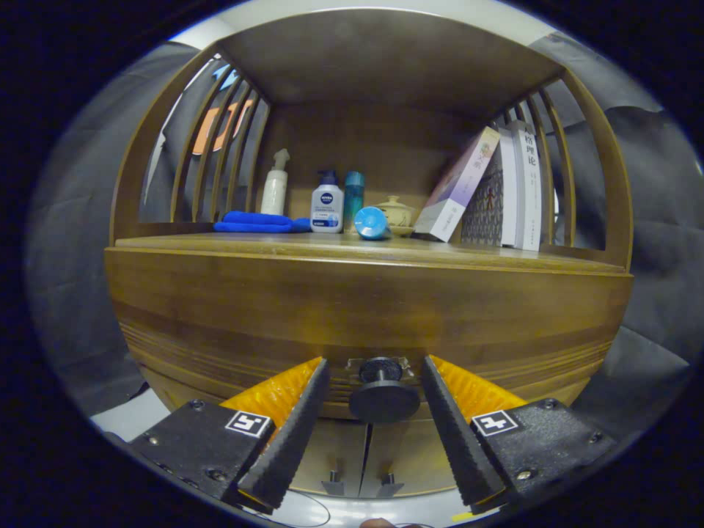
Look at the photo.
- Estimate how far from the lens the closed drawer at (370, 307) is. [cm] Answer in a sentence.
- The estimated depth of the closed drawer at (370, 307) from the camera is 13 cm.
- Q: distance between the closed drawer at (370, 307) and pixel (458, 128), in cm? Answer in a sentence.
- Measured point to point, the closed drawer at (370, 307) and pixel (458, 128) are 54 cm apart.
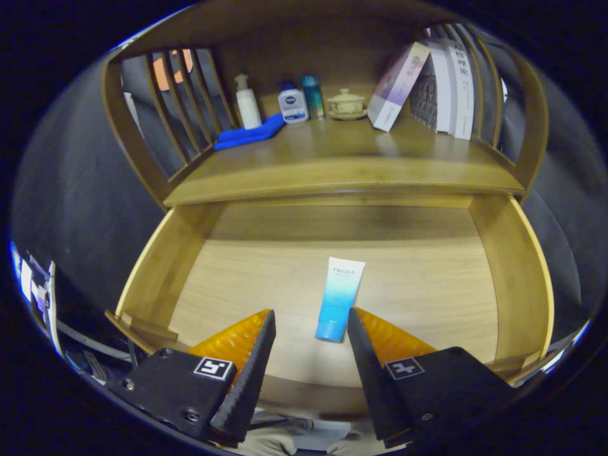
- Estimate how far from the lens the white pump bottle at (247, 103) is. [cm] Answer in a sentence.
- The estimated depth of the white pump bottle at (247, 103) from the camera is 38 cm.
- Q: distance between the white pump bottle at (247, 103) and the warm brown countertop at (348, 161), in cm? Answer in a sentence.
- Measured point to point, the white pump bottle at (247, 103) and the warm brown countertop at (348, 161) are 34 cm apart.
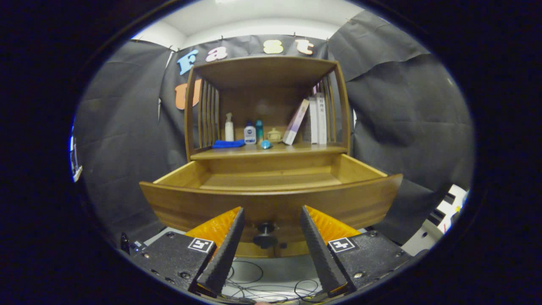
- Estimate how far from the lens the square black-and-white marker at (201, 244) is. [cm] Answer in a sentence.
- The estimated depth of the square black-and-white marker at (201, 244) from the camera is 6 cm.
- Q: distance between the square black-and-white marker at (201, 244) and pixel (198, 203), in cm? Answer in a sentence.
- Measured point to point, the square black-and-white marker at (201, 244) and pixel (198, 203) are 13 cm apart.
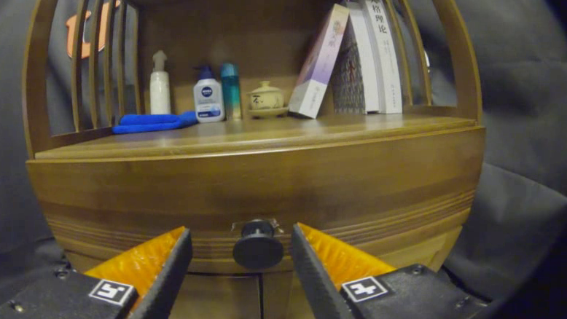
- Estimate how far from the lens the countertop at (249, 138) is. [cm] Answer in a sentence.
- The estimated depth of the countertop at (249, 138) from the camera is 20 cm.
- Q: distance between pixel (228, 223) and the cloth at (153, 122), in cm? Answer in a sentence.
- Measured point to point, pixel (228, 223) and the cloth at (153, 122) are 28 cm apart.
